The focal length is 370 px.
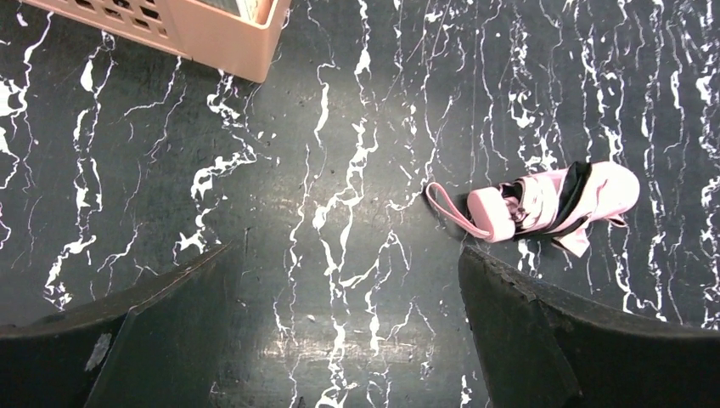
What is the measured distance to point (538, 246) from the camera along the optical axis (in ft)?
1.297

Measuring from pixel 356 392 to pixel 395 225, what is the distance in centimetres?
15.5

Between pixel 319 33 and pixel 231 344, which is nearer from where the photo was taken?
pixel 231 344

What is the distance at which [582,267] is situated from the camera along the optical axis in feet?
1.333

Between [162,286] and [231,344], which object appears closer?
[162,286]

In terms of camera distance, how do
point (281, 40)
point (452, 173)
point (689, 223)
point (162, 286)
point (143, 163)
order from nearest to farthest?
point (162, 286), point (143, 163), point (281, 40), point (452, 173), point (689, 223)

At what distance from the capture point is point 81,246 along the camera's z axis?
0.287m

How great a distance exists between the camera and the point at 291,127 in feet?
1.119

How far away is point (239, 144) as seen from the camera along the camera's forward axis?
327 mm

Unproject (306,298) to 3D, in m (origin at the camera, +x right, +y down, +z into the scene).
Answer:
(-0.041, 0.081, 0.326)

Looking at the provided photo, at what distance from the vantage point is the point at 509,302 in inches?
3.97

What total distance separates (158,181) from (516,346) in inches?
11.84

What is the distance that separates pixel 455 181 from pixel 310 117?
0.160 metres

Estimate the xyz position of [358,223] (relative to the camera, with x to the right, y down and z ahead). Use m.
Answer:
(0.005, 0.015, 0.347)

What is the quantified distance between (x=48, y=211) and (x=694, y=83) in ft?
2.452

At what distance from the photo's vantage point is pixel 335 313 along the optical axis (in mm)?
331

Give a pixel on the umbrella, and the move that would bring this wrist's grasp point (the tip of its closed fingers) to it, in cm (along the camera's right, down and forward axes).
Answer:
[552,200], offset (18.6, -2.5, 18.8)

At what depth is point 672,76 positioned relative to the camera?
48.0 cm
